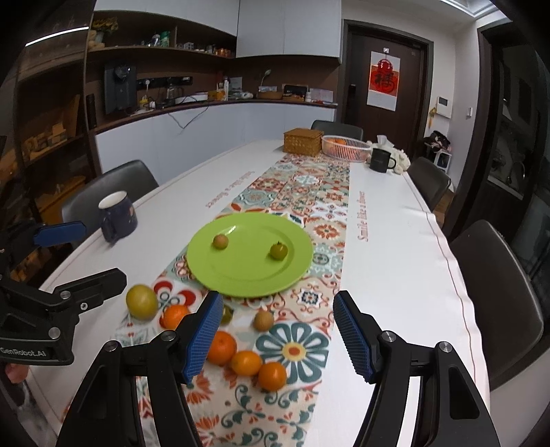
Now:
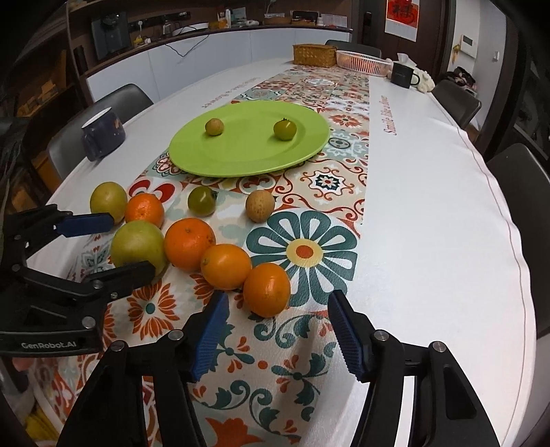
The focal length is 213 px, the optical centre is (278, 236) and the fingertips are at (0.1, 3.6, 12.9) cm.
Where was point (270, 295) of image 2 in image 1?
[275, 378]
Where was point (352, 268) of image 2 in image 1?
[325, 360]
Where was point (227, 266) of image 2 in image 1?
[249, 365]
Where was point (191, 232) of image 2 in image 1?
[222, 342]
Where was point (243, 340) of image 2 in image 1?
[258, 404]
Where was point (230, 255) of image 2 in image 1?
[250, 358]
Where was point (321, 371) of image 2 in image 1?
[307, 420]
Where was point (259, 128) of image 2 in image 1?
[257, 243]
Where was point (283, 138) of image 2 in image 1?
[276, 257]
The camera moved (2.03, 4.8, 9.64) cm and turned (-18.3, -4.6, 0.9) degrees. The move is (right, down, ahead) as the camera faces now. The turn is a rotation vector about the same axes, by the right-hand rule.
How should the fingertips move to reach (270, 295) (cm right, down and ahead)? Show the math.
In image 1: (275, 378)
Lens distortion: large, but it has little effect on this depth
Corrected for the turn = (275, 378) rotated by (18.3, 4.6, -0.9) degrees = (293, 295)
Shift in x = 293 - 270 = 23 px
Pixels from centre = 293 - 278 = 15 px
Depth = (focal length * move right - pixels from centre * move ahead) / shift = (213 * 2.03 - 15 * 9.64) / 23 = (432.39 - 144.6) / 23 = 287.79 / 23 = 12.5 cm
Right of the camera = (x - centre x) * depth / focal length = (270 - 278) * 12.5 / 213 = -0.5 cm
Down from the camera = (y - centre y) * depth / focal length = (295 - 236) * 12.5 / 213 = 3.5 cm
From the fingertips = (right, down, depth) - fingertips = (-0.5, 3.5, 12.5) - (0.1, 3.6, 12.9) = (-0.6, -0.1, -0.4) cm
Between the fingers? yes
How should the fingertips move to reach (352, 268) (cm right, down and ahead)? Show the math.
In image 1: (325, 360)
Lens distortion: too large to triangulate
Depth by eye ~ 15.9 cm
Right of the camera ~ 5.9 cm
Down from the camera ~ 2.5 cm
From the fingertips = (right, down, depth) - fingertips = (5.9, 2.5, 15.9) - (0.1, 3.6, 12.9) = (5.8, -1.1, 3.0) cm
Between the fingers? no
